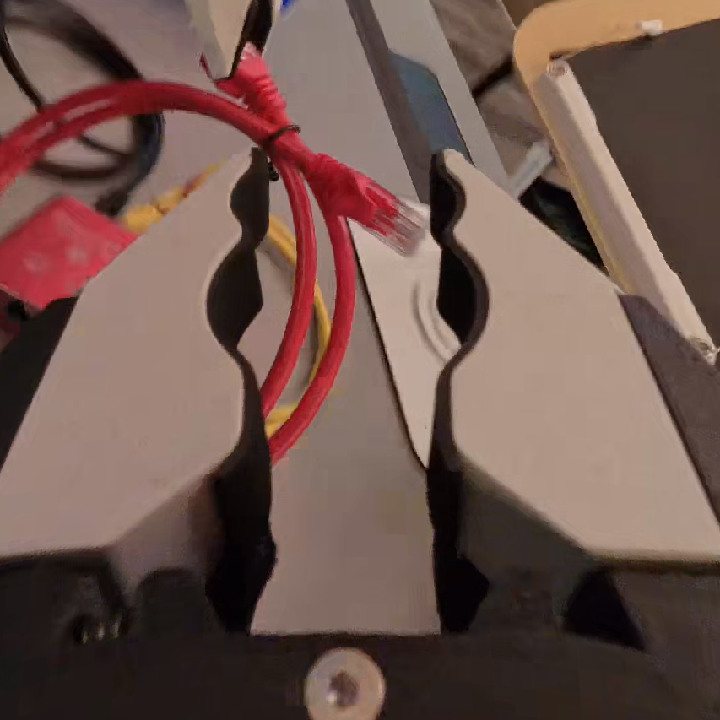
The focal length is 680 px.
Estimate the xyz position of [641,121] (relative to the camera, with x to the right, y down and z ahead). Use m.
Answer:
(0.177, -0.152, 0.405)

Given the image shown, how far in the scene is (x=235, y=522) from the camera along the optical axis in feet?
0.26

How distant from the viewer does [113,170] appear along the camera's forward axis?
360 mm

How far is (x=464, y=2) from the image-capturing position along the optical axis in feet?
9.74

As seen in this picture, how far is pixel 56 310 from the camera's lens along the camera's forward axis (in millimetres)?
90

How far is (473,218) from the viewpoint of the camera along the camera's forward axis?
107mm

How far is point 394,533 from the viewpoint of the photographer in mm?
410

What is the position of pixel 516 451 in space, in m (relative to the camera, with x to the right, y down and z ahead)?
(0.017, 0.009, 0.076)

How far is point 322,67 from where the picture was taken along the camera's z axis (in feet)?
1.84

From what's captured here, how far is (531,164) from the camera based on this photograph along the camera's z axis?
45.8 centimetres

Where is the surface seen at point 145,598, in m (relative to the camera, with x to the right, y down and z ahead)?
(-0.018, 0.019, 0.064)

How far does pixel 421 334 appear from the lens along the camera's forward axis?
49.5 centimetres
